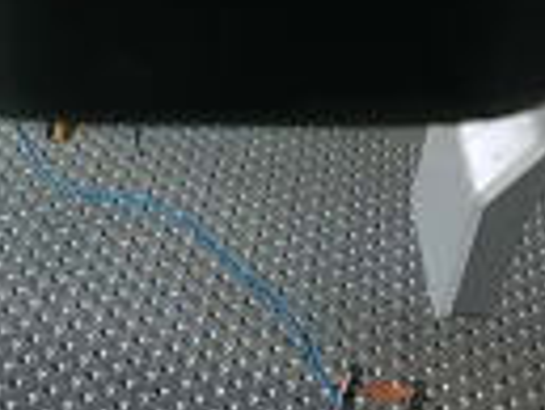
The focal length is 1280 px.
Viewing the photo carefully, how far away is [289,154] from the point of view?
0.969m

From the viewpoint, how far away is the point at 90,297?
0.779 meters

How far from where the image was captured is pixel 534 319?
33.56 inches

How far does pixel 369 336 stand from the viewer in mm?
803

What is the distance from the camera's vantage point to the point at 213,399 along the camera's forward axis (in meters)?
0.724

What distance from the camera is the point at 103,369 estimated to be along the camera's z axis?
2.378 feet

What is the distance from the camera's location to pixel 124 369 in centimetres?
72.9

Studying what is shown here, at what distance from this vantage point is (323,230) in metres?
0.894
